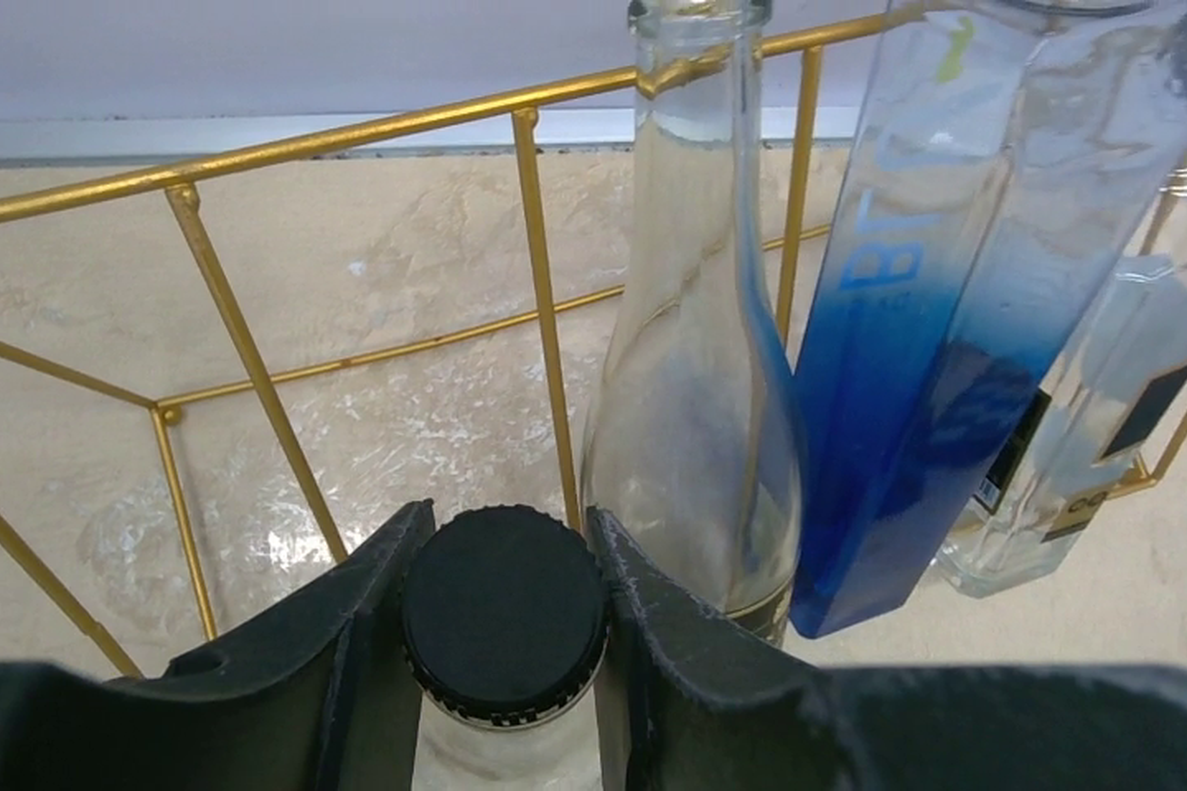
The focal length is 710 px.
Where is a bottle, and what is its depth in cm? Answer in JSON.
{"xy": [1034, 102], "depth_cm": 16.1}
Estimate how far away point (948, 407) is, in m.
0.236
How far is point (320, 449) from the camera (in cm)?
36.0
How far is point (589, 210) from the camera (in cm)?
39.5
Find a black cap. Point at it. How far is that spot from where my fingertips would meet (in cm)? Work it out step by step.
Where the fingertips would meet: at (510, 518), depth ≈ 14.8 cm
Black cap: at (500, 589), depth ≈ 9.3 cm
Ahead = object depth - fingertip depth = 9.3 - 14.8 = -5.5 cm
Right of the fingertips ≈ 0.2 cm
Down from the fingertips ≈ 0.0 cm
Straight-line distance = sqrt(ahead^2 + right^2 + down^2) = sqrt((-5.5)^2 + 0.2^2 + 0.0^2) = 5.5 cm
